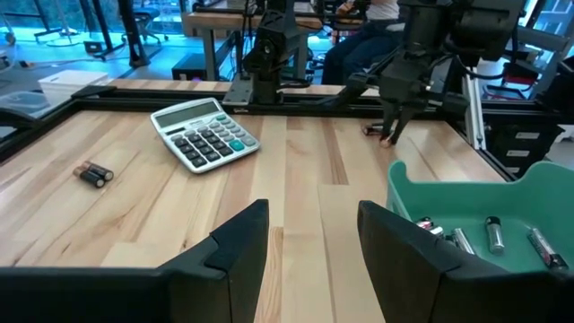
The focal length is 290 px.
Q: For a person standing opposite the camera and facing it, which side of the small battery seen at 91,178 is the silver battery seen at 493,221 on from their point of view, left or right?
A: left
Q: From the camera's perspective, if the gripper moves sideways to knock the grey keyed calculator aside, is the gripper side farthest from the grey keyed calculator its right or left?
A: right
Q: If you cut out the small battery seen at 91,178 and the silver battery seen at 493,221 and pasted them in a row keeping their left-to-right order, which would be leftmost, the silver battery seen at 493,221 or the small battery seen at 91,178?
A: the small battery
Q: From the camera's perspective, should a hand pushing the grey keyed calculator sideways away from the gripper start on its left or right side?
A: right
